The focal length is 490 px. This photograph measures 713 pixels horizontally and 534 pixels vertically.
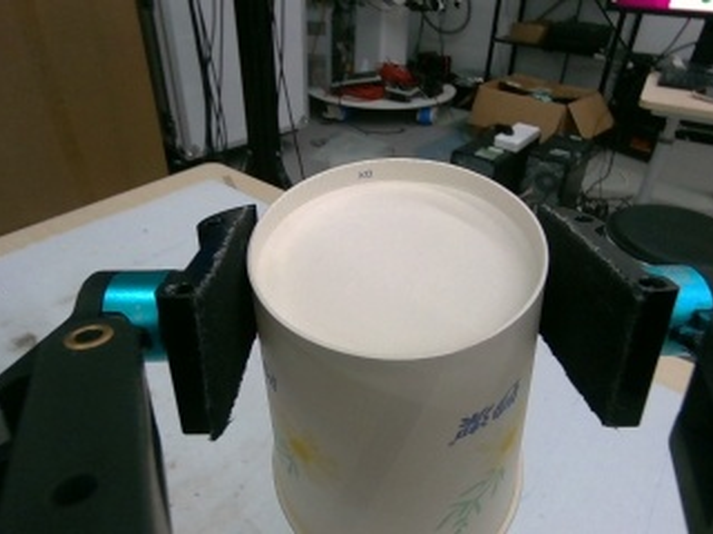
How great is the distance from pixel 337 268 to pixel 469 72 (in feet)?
12.15

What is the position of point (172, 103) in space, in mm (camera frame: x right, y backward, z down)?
(-774, -2033, -691)

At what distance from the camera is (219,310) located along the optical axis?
0.08m

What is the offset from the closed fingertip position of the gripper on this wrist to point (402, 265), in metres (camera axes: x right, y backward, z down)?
(0.000, 0.024, -0.007)

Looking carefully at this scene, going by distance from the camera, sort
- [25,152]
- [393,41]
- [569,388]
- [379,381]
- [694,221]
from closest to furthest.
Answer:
[379,381], [569,388], [694,221], [25,152], [393,41]

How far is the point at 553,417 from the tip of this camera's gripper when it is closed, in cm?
33.9

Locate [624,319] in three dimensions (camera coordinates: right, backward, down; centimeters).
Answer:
(4.1, -7.3, 0.8)

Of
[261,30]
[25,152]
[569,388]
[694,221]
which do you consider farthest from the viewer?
[25,152]

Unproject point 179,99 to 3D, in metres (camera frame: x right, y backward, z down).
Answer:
(-0.735, -2.004, -0.699)

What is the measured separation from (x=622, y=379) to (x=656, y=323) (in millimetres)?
11

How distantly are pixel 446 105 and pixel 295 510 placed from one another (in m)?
3.51

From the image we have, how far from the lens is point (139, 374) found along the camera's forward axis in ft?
0.20

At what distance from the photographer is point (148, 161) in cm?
202.9

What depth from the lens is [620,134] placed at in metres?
2.62

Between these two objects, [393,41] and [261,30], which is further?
[393,41]

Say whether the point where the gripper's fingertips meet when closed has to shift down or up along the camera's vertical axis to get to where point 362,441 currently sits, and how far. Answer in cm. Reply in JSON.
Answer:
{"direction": "down", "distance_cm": 2.4}

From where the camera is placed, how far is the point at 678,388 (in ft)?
1.39

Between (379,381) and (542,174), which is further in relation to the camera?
(542,174)

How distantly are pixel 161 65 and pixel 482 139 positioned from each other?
1312 millimetres

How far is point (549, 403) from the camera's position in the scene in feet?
1.32

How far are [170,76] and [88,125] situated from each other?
0.39 m

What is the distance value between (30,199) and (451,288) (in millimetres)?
2090

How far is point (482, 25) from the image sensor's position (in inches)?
128.79

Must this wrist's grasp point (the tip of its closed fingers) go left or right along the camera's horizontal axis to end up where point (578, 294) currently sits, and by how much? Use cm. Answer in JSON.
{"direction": "right", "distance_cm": 3.1}

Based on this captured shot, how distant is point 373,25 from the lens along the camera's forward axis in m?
3.03

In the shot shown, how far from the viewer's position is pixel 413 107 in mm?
2925
